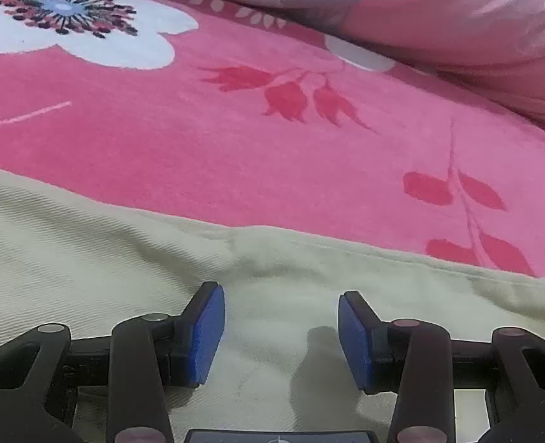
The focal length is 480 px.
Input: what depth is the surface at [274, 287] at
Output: 16.2 cm
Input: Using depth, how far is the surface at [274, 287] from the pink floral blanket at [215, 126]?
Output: 14.3 cm
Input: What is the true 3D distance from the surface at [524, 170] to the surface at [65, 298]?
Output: 45.3 cm
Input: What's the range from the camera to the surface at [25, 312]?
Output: 11.0 cm
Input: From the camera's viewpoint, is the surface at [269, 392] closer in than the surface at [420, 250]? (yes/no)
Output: Yes
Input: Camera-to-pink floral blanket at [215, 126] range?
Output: 27.7 cm
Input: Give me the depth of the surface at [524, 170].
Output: 44.0 cm
